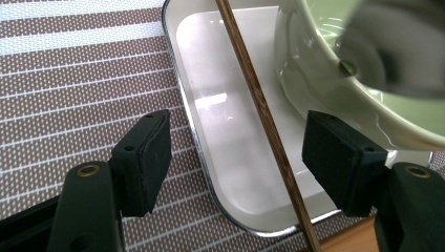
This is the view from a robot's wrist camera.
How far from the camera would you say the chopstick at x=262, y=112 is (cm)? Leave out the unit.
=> 11.9
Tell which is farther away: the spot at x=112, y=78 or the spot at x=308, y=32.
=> spot at x=112, y=78
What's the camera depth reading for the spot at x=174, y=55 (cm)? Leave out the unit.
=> 12.2
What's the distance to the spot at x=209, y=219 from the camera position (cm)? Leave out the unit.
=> 11.6
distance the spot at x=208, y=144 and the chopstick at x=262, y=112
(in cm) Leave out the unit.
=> 3.5
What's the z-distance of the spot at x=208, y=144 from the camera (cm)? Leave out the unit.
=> 12.7
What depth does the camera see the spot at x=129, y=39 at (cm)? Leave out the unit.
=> 13.8
